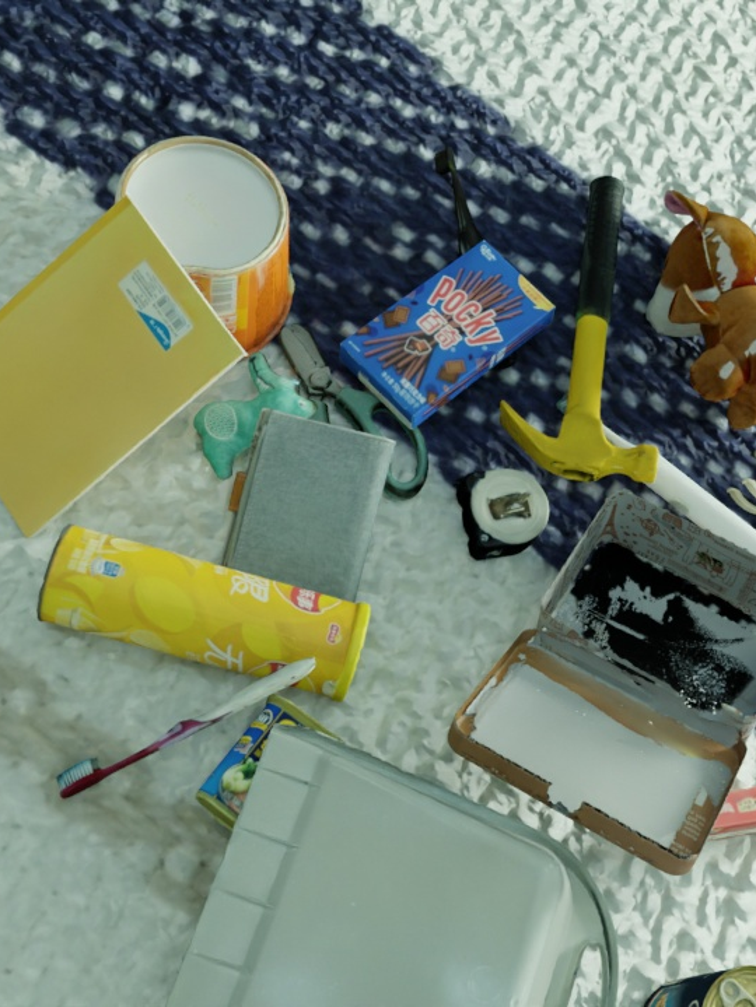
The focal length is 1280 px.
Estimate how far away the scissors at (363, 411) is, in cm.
99.9
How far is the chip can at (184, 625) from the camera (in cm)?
88.0
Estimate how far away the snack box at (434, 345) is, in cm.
101.3
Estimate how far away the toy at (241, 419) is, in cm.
96.3
